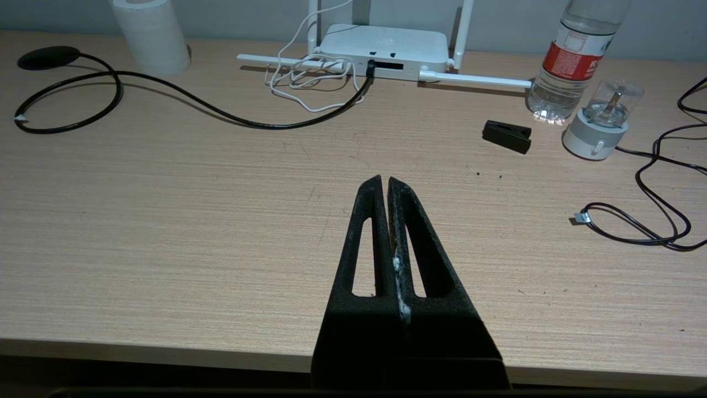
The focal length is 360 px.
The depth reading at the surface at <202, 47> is 64.4 cm.
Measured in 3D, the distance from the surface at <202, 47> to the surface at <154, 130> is 25.1 cm.
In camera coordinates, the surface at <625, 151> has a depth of 46.7 cm.
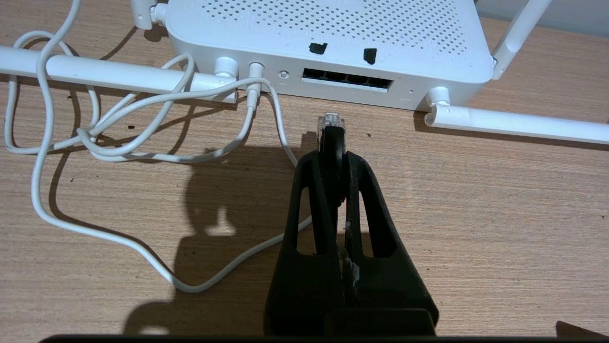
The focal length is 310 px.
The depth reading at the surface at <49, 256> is 14.4 cm.
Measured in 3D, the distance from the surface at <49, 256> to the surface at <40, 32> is 13.1 cm.
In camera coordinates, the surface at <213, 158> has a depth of 17.4 cm.
